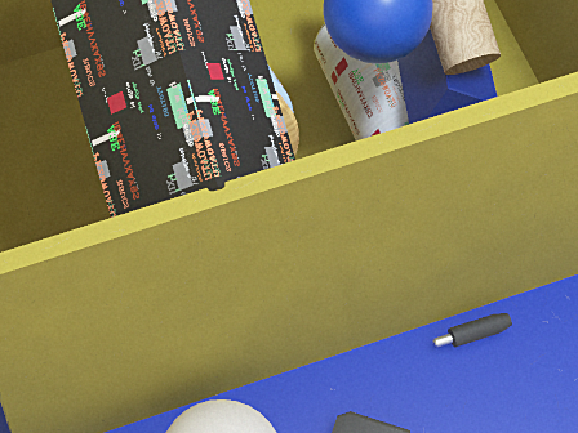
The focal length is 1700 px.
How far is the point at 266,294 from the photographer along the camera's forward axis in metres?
0.853

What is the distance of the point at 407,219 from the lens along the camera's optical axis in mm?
839

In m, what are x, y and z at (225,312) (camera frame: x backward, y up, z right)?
(-0.853, -0.048, -0.032)

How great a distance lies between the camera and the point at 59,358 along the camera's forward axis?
32.59 inches

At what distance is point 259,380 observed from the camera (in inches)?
37.41

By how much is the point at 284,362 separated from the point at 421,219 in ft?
0.466

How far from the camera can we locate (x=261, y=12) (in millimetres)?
1066

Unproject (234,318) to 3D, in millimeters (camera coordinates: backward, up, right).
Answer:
(-864, -52, -28)

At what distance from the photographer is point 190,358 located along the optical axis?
0.888 meters

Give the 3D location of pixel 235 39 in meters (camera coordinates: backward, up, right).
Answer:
(-0.797, 0.083, -0.025)

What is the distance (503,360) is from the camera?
3.159 feet

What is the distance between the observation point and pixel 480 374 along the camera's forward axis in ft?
3.143

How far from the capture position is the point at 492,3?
107.6 cm
